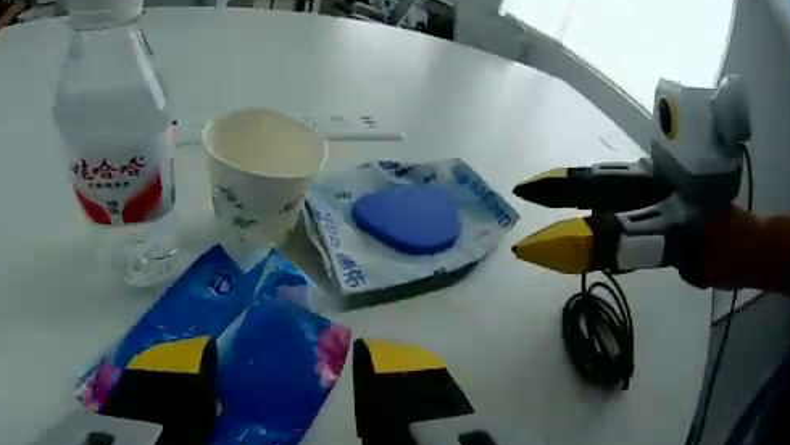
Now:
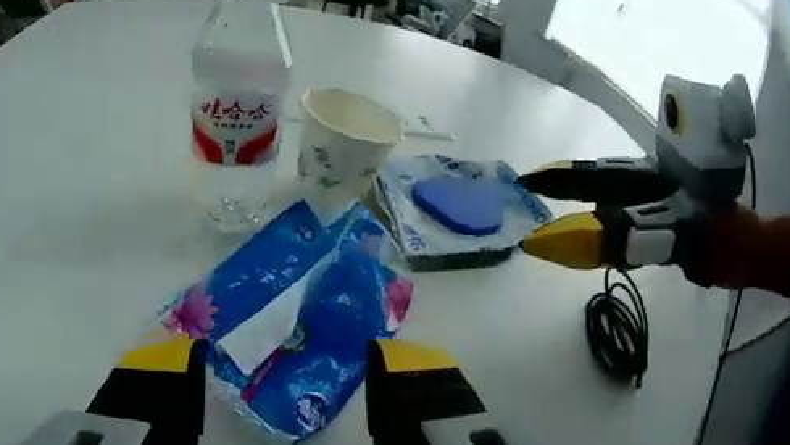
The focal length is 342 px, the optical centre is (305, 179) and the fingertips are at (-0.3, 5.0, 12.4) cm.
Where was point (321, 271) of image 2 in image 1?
[237, 332]
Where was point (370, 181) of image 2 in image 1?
[294, 214]
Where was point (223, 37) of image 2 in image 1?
[84, 80]
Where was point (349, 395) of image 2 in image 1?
out of view
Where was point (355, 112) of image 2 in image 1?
[272, 135]
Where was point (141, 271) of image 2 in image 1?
[57, 337]
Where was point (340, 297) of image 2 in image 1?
[263, 358]
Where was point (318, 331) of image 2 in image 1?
[240, 399]
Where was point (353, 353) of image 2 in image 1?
[285, 417]
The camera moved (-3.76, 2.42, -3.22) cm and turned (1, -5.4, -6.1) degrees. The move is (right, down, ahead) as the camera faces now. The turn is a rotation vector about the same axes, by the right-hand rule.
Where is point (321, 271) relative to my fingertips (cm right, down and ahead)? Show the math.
In image 1: (237, 332)
Lens distortion: too large to triangulate
Estimated depth ≈ 18.1 cm
Right of the camera = (x - centre x) * depth / focal length = (321 - 305) * 18.1 / 342 = 0.8 cm
Down from the camera = (y - centre y) * depth / focal length = (271 - 179) * 18.1 / 342 = 4.9 cm
Offset = (right, down, depth) - fingertips = (0.8, 4.9, 18.1) - (-0.3, 5.0, 12.4) = (1.1, -0.1, 5.7) cm
Would closing now pinch that exact spot? no
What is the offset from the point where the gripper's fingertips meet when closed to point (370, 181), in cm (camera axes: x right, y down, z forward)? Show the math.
In image 1: (294, 214)
Lens distortion: small
With the camera's turn undone = (294, 214) rotated by (-1, 5.4, 6.1) degrees = (322, 220)
Disparity in x = 322 - 370 = -48 px
Pixels from centre = 322 - 305 = 17 px
Depth = (focal length * move right - pixels from centre * move ahead) / disparity = (342 * (-3.76) - 17 * (-3.22)) / (-48) = (-1285.92 - (-54.74)) / (-48) = -1231.18 / (-48) = 25.6 cm
Right of the camera = (x - centre x) * depth / focal length = (370 - 305) * 25.6 / 342 = 4.9 cm
Down from the camera = (y - centre y) * depth / focal length = (181 - 179) * 25.6 / 342 = 0.1 cm
Offset = (right, down, depth) - fingertips = (4.9, 0.1, 25.6) - (-0.3, 5.0, 12.4) = (5.2, -4.9, 13.2) cm
Would closing now pinch that exact spot? no
